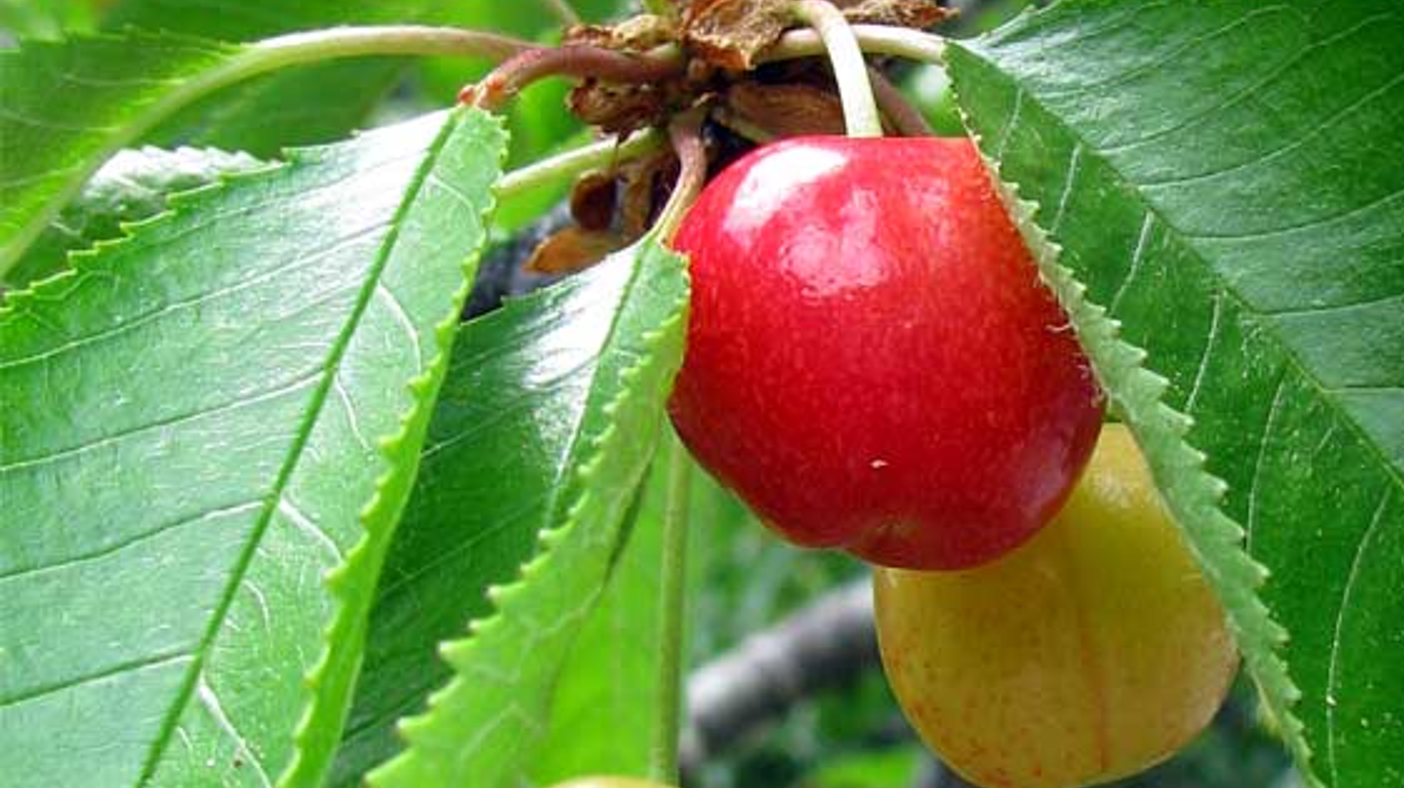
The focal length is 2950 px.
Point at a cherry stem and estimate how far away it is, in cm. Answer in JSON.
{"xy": [671, 614], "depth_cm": 14.9}
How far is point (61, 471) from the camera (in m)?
0.129
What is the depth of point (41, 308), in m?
0.133
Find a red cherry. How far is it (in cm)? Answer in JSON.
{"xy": [877, 353], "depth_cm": 12.7}
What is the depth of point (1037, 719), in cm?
14.5
